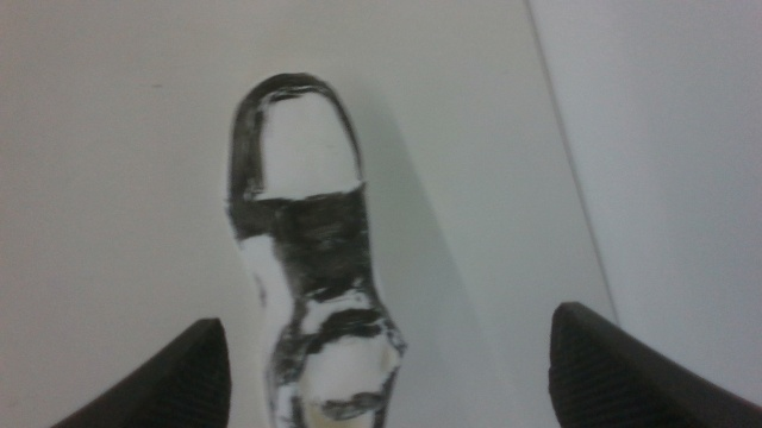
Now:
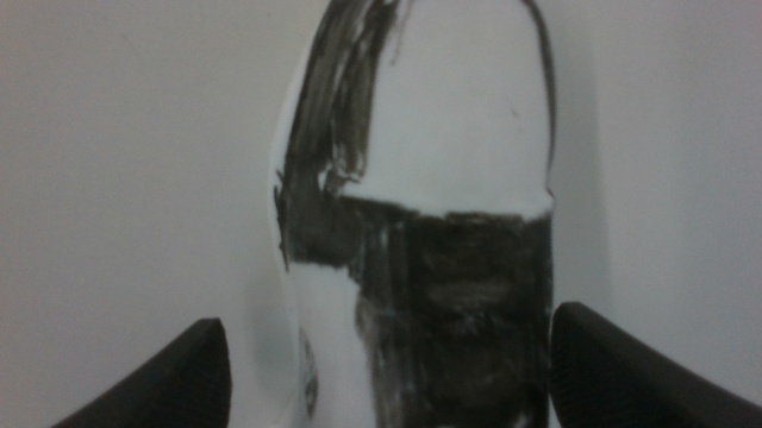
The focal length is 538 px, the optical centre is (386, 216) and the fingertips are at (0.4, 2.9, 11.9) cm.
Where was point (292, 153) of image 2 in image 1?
[230, 188]
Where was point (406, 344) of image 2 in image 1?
[297, 257]
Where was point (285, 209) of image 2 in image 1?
[233, 215]
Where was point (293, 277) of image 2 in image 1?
[244, 246]
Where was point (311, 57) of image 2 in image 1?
[232, 140]
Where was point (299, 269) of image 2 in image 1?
[245, 241]
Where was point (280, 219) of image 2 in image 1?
[232, 221]
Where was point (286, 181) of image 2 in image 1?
[231, 201]
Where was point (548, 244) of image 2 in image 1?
[361, 202]
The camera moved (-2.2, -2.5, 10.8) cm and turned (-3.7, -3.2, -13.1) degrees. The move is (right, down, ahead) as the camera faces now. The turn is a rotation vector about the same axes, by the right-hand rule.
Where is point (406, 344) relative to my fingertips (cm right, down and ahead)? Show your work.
Same point in image 1: (297, 257)
Lens distortion: small
Without the rotation = (297, 257) rotated by (3.7, 3.2, 13.1) degrees = (325, 205)
Parallax in y = 205 - 344 = -139 px
Pixels from centre = 205 - 216 = -11 px
Depth = (focal length * move down - pixels from centre * move ahead) / parallax = (538 * (-2.5) - (-11) * 10.8) / (-139) = (-1345 - (-118.8)) / (-139) = -1226.2 / (-139) = 8.8 cm
Right of the camera = (x - centre x) * depth / focal length = (406 - 386) * 8.8 / 538 = 0.3 cm
Down from the camera = (y - centre y) * depth / focal length = (344 - 216) * 8.8 / 538 = 2.1 cm
Offset = (right, down, depth) - fingertips = (0.3, 2.1, 8.8) - (0.4, 2.9, 11.9) = (-0.1, -0.8, -3.1) cm
Would the fingertips close on that exact spot? no
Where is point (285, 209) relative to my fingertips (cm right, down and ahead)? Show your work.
Same point in image 1: (233, 215)
Lens distortion: small
Without the rotation = (233, 215) rotated by (3.7, 3.2, 13.1) degrees = (272, 150)
Parallax in y = 150 - 209 = -59 px
Pixels from centre = 150 - 216 = -66 px
Depth = (focal length * move down - pixels from centre * move ahead) / parallax = (538 * (-2.5) - (-66) * 10.8) / (-59) = (-1345 - (-712.8)) / (-59) = -632.2 / (-59) = 10.7 cm
Right of the camera = (x - centre x) * depth / focal length = (285 - 386) * 10.7 / 538 = -2.0 cm
Down from the camera = (y - centre y) * depth / focal length = (209 - 216) * 10.7 / 538 = -0.1 cm
Offset = (right, down, depth) - fingertips = (-2.0, -0.1, 10.7) - (0.4, 2.9, 11.9) = (-2.4, -3.0, -1.2) cm
Would the fingertips close on that exact spot? no
